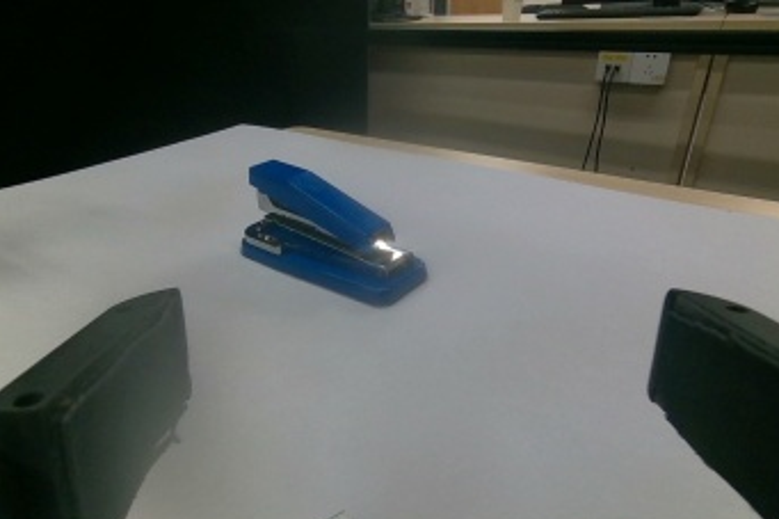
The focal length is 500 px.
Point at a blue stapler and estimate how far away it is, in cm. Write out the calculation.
Location: (320, 238)
Edge pixels: (314, 281), (348, 196)
Span in pixels = √((348 - 314)² + (281 - 196)²) = 92 px
Physical span ≈ 5.7 cm
Depth = focal length × physical span / span in pixels = 500 × 5.7 / 92 = 31.0 cm
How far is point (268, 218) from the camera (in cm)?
34.6
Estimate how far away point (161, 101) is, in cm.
91.0
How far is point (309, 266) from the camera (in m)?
0.313
